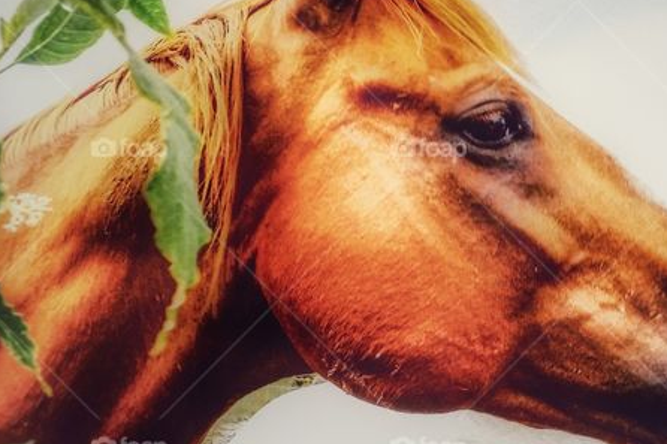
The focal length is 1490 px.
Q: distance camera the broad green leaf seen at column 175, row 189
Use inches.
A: 33.2 in
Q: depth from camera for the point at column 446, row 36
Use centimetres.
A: 121.5 cm
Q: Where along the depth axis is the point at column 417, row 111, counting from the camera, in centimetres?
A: 120.0 cm
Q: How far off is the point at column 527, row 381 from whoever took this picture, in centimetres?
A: 119.2 cm
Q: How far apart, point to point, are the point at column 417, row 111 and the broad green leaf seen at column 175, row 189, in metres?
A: 0.390 m
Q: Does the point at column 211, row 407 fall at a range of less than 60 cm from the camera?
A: no
